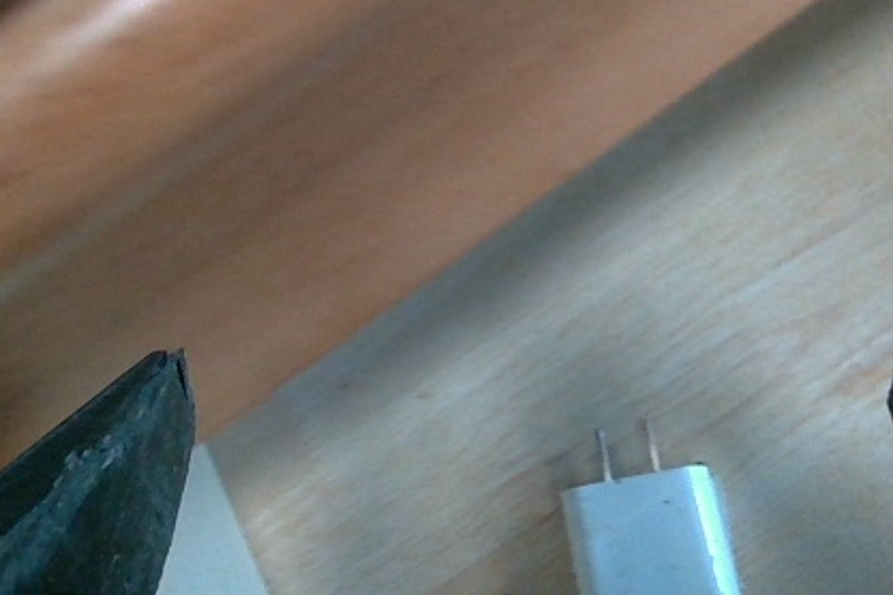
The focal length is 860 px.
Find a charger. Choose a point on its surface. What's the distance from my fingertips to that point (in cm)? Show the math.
Where the fingertips would meet: pixel (517, 397), depth ≈ 10.2 cm
Charger: pixel (658, 581), depth ≈ 20.5 cm
Ahead = object depth - fingertip depth = 20.5 - 10.2 = 10.3 cm
Right of the fingertips ≈ 4.3 cm
Down from the fingertips ≈ 6.6 cm
Straight-line distance = √(ahead² + right² + down²) = √(10.3² + 4.3² + 6.6²) = 13.0 cm
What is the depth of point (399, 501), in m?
0.251
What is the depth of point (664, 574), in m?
0.205
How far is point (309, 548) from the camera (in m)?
0.250
